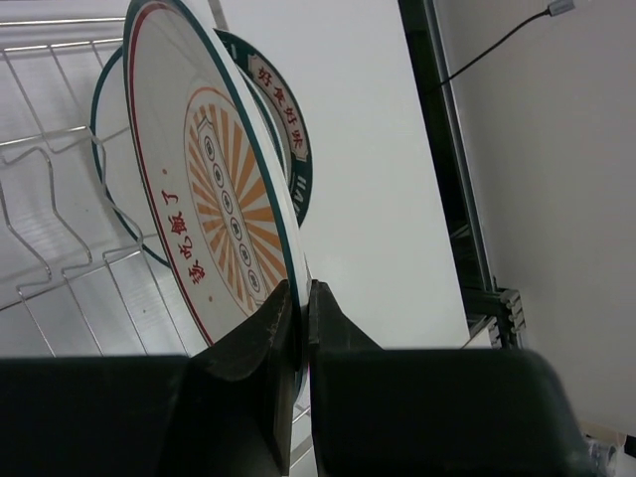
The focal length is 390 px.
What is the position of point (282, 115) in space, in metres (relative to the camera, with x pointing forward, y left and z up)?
(0.264, 0.026, 0.084)

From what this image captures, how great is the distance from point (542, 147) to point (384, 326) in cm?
46.8

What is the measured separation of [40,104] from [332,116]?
0.315 metres

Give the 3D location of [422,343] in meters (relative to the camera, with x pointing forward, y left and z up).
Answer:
(0.635, -0.165, -0.171)

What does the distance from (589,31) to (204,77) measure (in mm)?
718

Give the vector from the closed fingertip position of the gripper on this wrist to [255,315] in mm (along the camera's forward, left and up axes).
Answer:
(-46, 11, -2)

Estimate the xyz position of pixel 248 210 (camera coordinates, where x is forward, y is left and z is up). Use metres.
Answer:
(0.158, 0.030, 0.012)

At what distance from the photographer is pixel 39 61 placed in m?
0.307

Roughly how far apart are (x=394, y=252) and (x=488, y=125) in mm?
392

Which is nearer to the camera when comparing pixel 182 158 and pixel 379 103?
pixel 182 158

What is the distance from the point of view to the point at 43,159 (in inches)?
12.20

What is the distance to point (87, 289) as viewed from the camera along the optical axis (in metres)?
0.330

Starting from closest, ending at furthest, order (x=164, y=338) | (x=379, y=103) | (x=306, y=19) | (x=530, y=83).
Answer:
(x=164, y=338), (x=306, y=19), (x=379, y=103), (x=530, y=83)

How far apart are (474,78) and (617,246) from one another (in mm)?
414

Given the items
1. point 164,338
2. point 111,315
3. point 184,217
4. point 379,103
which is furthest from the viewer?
point 379,103

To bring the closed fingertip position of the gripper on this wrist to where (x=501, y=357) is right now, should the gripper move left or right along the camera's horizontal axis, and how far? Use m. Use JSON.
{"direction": "right", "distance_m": 0.022}

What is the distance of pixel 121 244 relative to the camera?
0.347 m

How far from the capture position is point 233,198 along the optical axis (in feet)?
0.543

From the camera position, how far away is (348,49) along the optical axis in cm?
52.5

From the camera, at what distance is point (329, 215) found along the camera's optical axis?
0.503 meters

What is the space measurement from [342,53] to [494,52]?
0.380m

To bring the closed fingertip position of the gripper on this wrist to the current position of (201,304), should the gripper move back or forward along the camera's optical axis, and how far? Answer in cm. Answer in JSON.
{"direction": "forward", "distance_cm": 7.6}

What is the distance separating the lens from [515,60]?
0.708 metres

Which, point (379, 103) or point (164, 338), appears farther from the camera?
point (379, 103)

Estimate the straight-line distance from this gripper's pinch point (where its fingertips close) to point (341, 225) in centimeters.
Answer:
37.1

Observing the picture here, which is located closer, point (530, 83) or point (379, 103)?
point (379, 103)

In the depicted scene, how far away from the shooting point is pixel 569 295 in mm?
788
